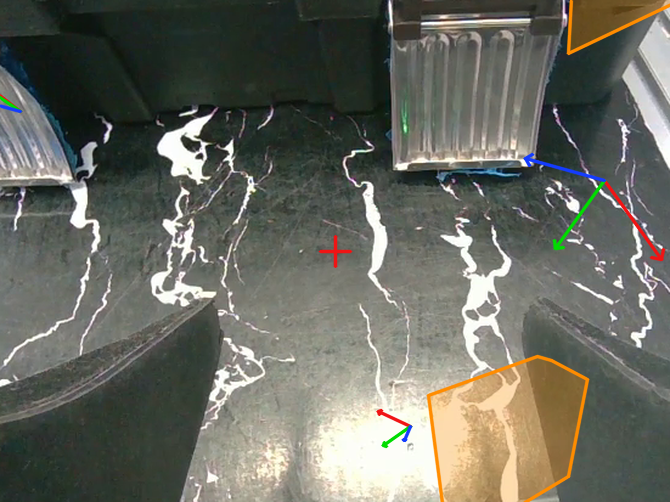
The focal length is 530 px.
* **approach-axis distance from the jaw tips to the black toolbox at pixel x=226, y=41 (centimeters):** 14
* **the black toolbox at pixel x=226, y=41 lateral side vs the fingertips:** left
